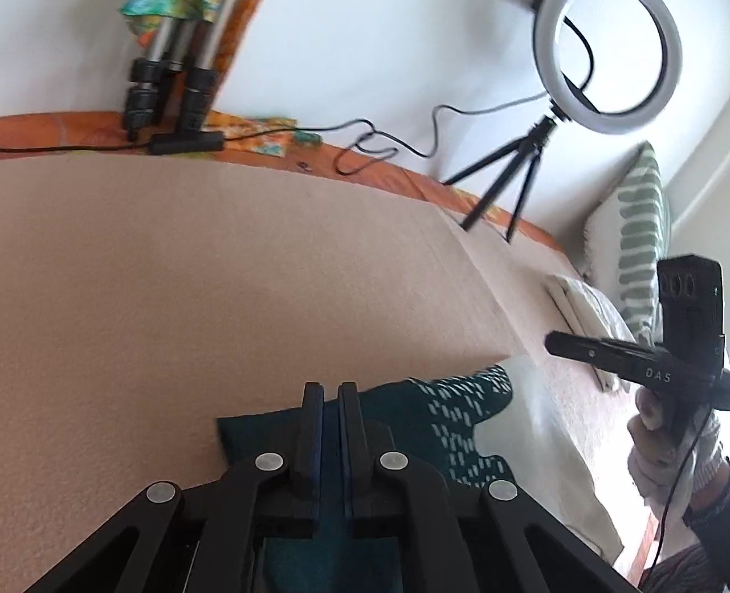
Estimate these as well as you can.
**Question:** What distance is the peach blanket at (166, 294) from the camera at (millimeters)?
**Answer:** It's about 165 mm away.

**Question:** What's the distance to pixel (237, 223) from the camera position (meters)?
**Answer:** Roughly 0.228 m.

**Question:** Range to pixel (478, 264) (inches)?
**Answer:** It's roughly 15.1 in from the lens.

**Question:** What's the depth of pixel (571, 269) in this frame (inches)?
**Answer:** The depth is 27.9 in.

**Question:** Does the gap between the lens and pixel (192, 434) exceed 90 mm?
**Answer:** Yes

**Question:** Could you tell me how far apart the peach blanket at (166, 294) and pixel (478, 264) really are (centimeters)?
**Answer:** That's roughly 32.3 cm.

